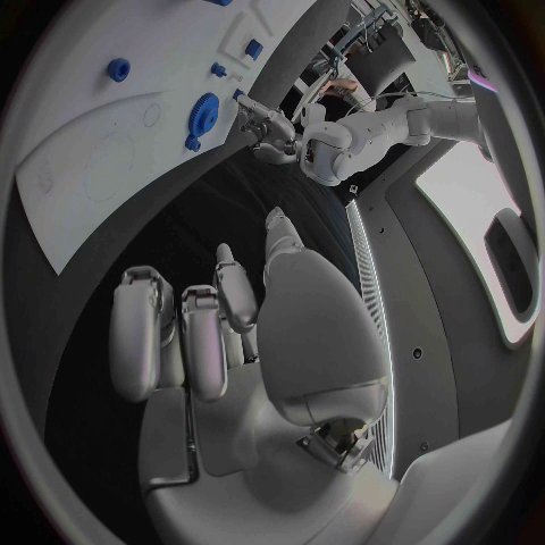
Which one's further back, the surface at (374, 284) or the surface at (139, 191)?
the surface at (374, 284)
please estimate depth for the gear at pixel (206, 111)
163 mm
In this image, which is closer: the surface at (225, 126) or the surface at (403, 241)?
the surface at (225, 126)
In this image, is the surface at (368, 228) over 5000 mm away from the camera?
no
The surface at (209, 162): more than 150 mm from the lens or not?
yes
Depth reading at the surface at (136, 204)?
173 mm
